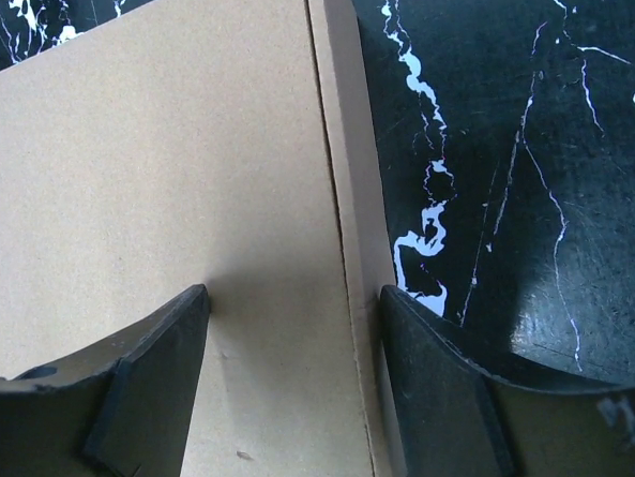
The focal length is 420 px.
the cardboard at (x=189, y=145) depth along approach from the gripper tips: 0.039 meters
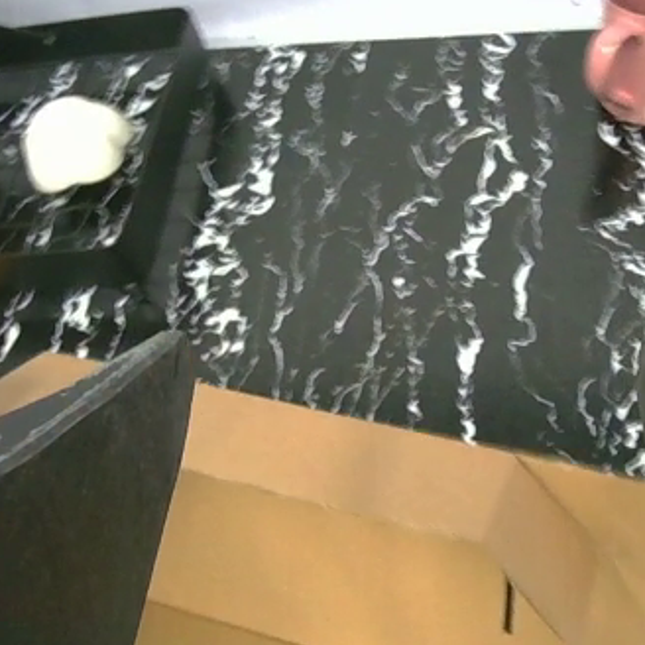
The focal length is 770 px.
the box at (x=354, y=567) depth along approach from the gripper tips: 0.057 meters
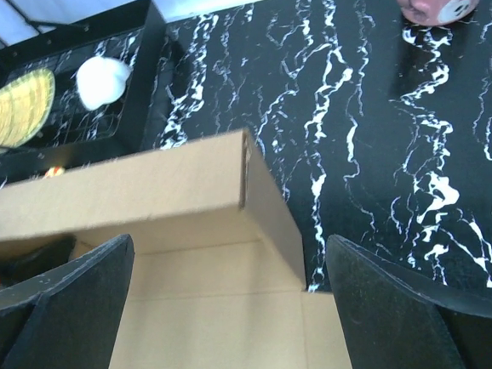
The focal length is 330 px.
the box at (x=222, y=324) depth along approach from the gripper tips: 0.046 meters
